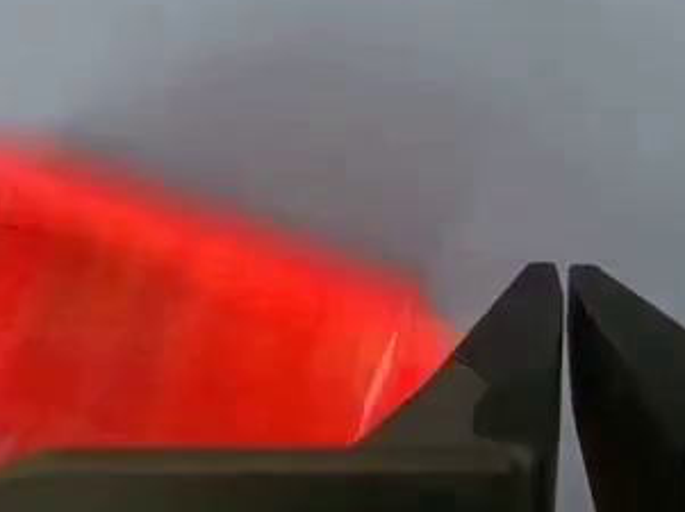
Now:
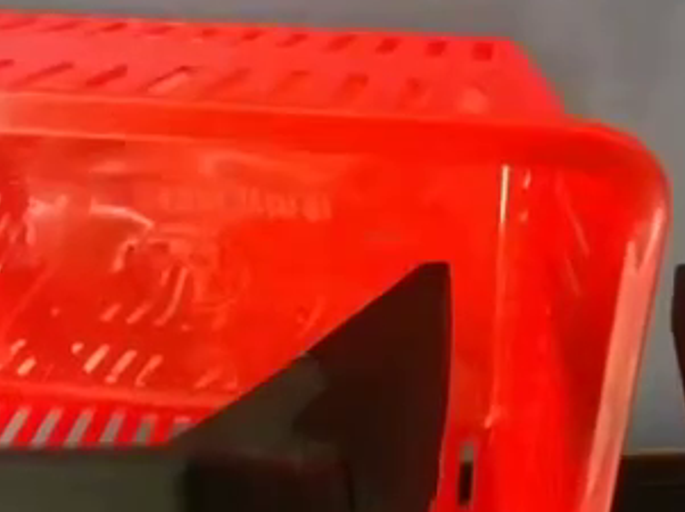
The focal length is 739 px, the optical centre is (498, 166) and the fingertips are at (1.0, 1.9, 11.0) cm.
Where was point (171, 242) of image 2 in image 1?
[106, 371]
